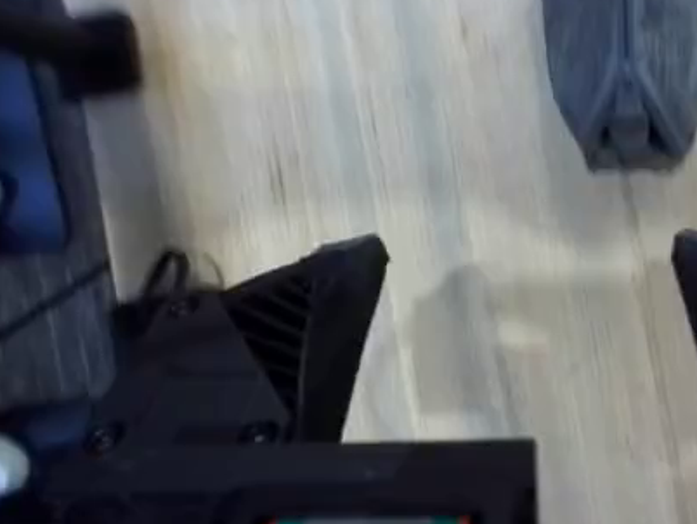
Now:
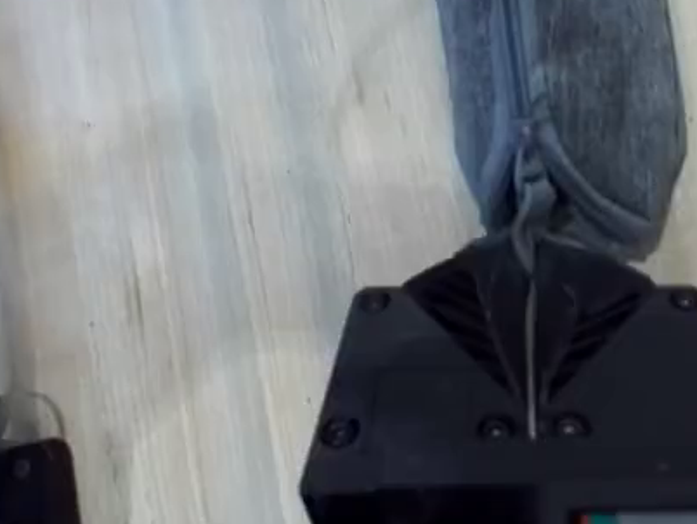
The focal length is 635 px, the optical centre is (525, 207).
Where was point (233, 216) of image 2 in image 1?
[359, 121]
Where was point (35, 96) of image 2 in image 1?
[184, 11]
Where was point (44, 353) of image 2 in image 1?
[201, 218]
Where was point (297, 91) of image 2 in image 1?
[412, 27]
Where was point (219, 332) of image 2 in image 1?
[348, 209]
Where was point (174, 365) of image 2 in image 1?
[311, 232]
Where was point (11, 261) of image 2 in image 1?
[169, 145]
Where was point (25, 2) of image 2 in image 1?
out of view
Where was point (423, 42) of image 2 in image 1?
out of view
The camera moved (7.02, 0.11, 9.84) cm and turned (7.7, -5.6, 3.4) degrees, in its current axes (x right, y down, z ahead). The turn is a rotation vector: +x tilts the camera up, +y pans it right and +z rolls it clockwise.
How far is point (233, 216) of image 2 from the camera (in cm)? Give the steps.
In image 1: (359, 121)
Lens distortion: small
Without the rotation = (359, 121) rotated by (-7.7, 5.6, -3.4) degrees = (423, 216)
Parallax in x = 423 − 233 = 190 px
Pixels from centre = 423 − 525 = -102 px
Depth = (focal length × move right − pixels from centre × move ahead) ÷ parallax = (635 × 7.02 − (-102) × 9.84) ÷ 190 = (4457.7 − (-1003.68)) ÷ 190 = 5461.38 ÷ 190 = 28.7 cm
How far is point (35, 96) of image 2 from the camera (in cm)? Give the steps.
In image 1: (184, 11)
Lens distortion: small
Without the rotation = (184, 11) rotated by (-7.7, 5.6, -3.4) degrees = (261, 125)
Parallax in x = 261 − 35 = 226 px
Pixels from centre = 261 − 525 = -264 px
Depth = (focal length × move right − pixels from centre × move ahead) ÷ parallax = (635 × 7.02 − (-264) × 9.84) ÷ 226 = (4457.7 − (-2597.76)) ÷ 226 = 7055.46 ÷ 226 = 31.2 cm
